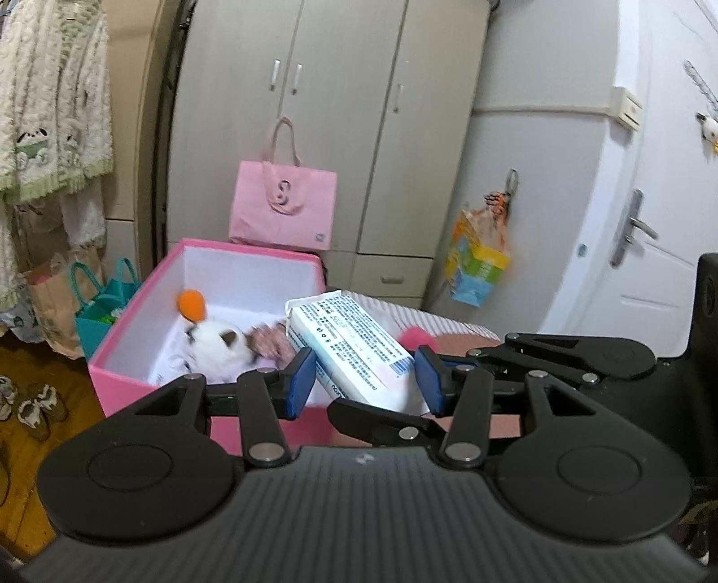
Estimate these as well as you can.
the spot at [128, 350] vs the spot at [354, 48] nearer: The spot at [128, 350]
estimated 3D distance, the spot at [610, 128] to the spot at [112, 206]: 1.602 metres
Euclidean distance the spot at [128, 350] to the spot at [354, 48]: 1.082 metres
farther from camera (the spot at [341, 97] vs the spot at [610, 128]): The spot at [341, 97]
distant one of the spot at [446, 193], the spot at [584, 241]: The spot at [446, 193]
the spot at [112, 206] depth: 1.000 metres
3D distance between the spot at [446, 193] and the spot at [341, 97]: 0.551 metres
